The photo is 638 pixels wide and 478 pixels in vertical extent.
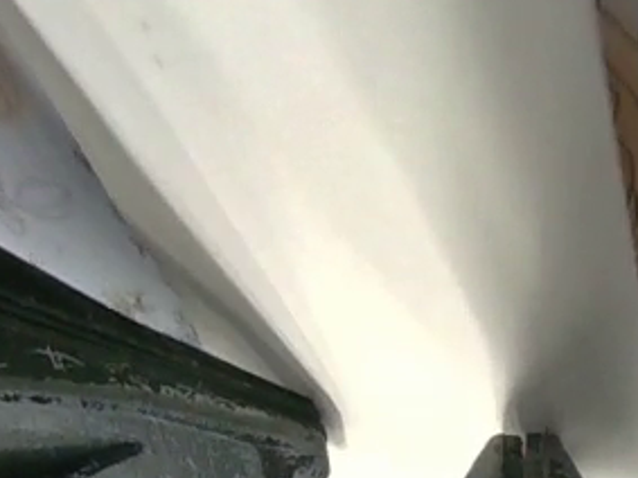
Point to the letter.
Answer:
[379, 125]

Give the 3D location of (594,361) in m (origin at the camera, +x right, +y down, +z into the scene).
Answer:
(0.036, 0.016, 0.122)

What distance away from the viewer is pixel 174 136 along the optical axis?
14.8 centimetres

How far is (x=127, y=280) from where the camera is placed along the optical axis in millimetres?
195

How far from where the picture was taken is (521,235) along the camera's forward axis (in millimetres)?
115

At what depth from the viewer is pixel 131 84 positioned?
14.6 centimetres

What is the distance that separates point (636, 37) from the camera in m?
0.090

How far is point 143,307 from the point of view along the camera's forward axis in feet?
0.655

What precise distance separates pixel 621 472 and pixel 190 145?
0.254 ft

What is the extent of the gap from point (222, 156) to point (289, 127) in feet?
0.058

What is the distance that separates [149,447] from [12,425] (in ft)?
0.068

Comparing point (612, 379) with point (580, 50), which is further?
point (612, 379)

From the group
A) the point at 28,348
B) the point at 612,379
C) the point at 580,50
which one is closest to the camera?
the point at 580,50

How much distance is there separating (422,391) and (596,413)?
3.3 cm

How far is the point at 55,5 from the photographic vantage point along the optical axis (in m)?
0.147

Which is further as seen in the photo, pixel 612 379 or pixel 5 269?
pixel 5 269

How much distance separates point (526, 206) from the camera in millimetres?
112

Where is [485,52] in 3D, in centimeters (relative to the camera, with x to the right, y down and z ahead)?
(1.7, -1.9, 10.1)
